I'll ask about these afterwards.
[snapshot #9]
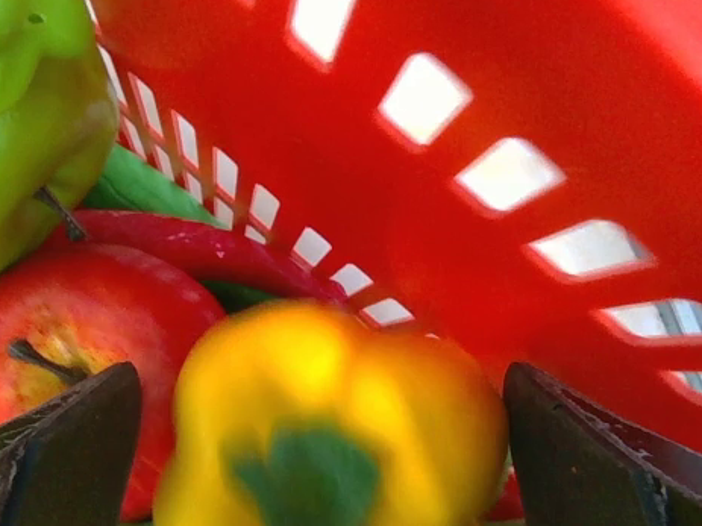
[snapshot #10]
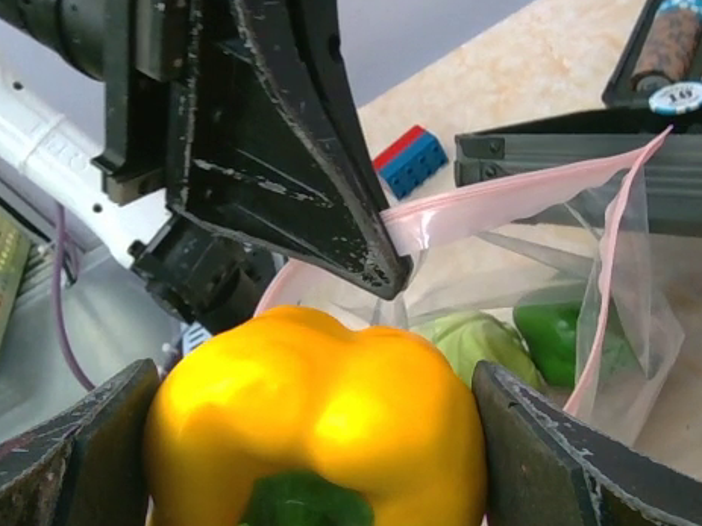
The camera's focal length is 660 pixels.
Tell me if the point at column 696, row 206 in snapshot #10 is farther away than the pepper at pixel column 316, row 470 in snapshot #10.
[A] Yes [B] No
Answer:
A
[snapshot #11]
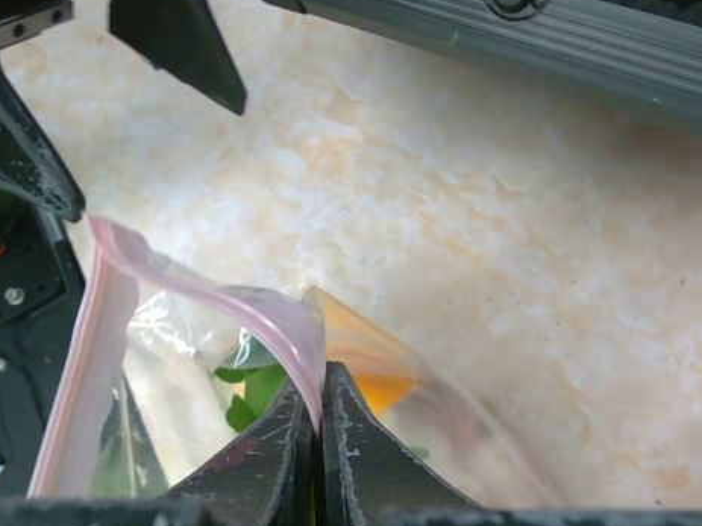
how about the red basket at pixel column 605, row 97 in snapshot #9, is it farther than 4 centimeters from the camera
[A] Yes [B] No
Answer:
A
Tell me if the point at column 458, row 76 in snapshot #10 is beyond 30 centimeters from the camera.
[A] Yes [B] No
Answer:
A
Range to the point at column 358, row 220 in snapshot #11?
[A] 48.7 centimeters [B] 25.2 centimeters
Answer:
A
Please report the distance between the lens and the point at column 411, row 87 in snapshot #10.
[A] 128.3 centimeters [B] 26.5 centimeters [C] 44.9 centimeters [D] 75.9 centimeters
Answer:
D
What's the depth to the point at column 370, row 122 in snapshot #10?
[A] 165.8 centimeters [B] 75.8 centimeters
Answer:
B
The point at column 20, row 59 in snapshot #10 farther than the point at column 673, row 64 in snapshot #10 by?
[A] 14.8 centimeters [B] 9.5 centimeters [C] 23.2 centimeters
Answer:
C
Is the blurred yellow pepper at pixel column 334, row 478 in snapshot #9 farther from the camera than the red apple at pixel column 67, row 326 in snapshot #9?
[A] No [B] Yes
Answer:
A
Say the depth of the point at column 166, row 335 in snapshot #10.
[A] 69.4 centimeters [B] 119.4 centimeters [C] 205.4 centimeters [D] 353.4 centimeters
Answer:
A
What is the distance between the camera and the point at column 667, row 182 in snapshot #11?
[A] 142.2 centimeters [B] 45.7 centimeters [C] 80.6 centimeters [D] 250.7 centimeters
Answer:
B
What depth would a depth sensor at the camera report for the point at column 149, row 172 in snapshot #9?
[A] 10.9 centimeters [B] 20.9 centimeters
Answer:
B
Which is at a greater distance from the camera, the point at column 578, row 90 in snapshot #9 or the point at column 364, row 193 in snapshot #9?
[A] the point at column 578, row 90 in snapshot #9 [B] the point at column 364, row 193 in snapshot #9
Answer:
B
